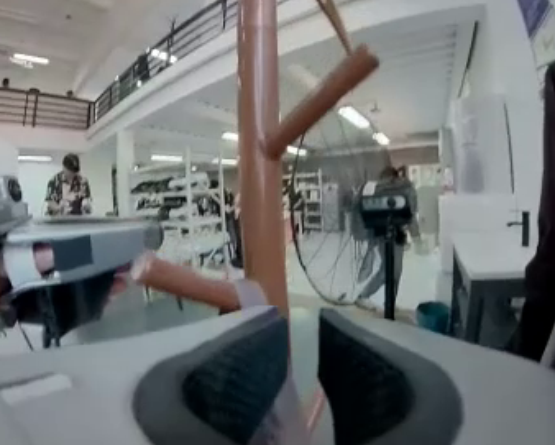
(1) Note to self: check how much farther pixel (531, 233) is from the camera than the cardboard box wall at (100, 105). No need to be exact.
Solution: not in view
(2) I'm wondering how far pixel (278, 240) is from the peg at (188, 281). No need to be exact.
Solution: 7 cm
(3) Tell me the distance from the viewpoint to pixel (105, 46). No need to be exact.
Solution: 401 cm
